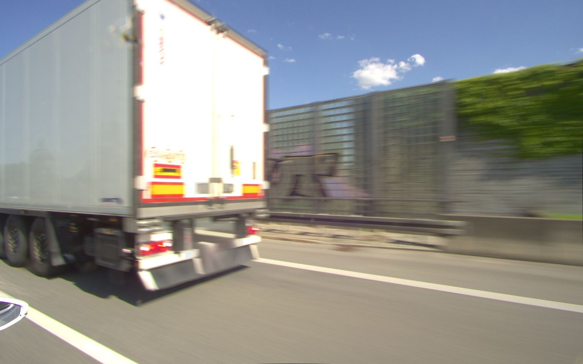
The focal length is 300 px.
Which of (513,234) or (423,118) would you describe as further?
(423,118)

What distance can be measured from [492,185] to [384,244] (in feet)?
11.5

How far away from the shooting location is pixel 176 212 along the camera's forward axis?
3.12 meters

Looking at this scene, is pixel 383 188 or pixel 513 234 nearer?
pixel 513 234

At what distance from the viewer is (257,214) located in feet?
13.7

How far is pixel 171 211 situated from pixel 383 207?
25.5 ft

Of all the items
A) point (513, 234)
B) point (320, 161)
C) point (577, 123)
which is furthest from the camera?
point (320, 161)

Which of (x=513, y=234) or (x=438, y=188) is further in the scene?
(x=438, y=188)

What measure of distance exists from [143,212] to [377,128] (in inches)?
292

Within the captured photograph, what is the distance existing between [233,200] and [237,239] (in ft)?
2.21

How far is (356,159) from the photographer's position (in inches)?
402

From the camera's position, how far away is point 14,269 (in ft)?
18.3

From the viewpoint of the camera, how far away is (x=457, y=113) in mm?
8571

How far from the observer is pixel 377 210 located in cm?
920

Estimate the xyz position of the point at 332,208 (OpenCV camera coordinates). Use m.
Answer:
(1.36, 0.70, 10.09)

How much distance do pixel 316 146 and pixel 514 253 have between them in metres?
6.15

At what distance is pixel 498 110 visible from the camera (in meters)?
8.01

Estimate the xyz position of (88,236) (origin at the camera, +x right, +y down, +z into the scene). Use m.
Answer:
(-3.03, 0.71, 4.43)

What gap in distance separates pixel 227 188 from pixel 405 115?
22.9 feet

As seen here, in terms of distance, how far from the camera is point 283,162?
11020 mm

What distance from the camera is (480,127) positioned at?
327 inches

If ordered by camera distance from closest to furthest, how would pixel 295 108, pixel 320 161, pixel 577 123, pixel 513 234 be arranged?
pixel 295 108, pixel 513 234, pixel 577 123, pixel 320 161

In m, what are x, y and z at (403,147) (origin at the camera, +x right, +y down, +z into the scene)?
(3.30, -1.14, 8.80)
